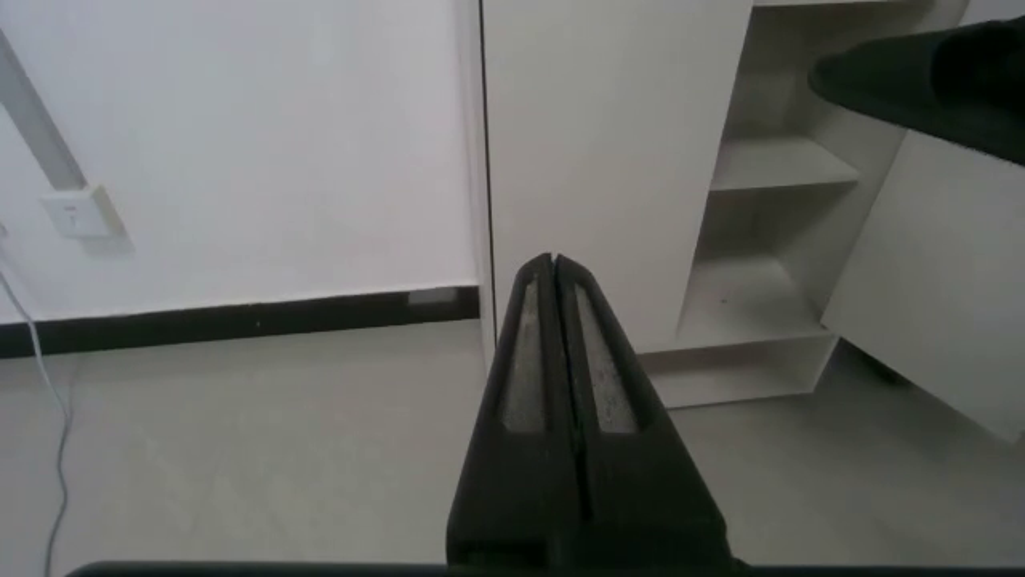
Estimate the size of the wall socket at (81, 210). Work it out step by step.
Actual size ≈ 6.7 cm
Opposite edges: (79, 191), (85, 237)
Apparent size = √((85 - 79)² + (237 - 191)²) = 46 px
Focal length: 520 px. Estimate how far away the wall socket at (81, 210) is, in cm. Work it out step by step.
Depth = focal length × actual size / apparent size = 520 × 6.7 / 46 = 75.7 cm
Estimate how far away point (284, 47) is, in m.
0.67
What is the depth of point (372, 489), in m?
0.69
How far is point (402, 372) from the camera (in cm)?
83.4
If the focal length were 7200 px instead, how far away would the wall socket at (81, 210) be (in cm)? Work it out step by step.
Depth = focal length × actual size / apparent size = 7200 × 6.7 / 46 = 1048.7 cm
